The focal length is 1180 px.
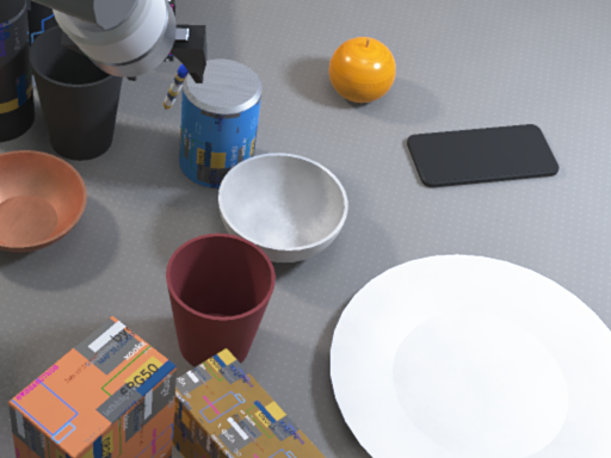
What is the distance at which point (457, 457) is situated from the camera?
985 mm

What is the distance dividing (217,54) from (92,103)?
0.756 ft

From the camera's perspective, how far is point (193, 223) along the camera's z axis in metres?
1.12

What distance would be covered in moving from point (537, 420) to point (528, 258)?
0.598 ft

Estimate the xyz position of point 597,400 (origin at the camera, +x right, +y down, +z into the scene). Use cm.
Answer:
(24.9, 14.6, 103.2)

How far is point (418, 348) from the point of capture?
105.3cm

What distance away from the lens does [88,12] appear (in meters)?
0.69

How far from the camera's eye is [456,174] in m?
1.19

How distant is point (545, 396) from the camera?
103.6 cm

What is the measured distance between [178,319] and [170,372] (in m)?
0.16

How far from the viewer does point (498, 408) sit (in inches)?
40.25

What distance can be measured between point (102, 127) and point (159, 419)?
37.7 centimetres

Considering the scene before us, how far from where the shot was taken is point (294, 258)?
1064 millimetres

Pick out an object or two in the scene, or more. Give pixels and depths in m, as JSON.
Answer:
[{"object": "plate", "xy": [483, 383], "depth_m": 1.037}, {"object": "phone", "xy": [481, 155], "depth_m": 1.213}, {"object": "can", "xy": [218, 121], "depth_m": 1.078}, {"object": "cup", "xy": [218, 291], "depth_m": 1.034}]

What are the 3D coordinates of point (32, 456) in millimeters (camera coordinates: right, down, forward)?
(-189, 157, 813)
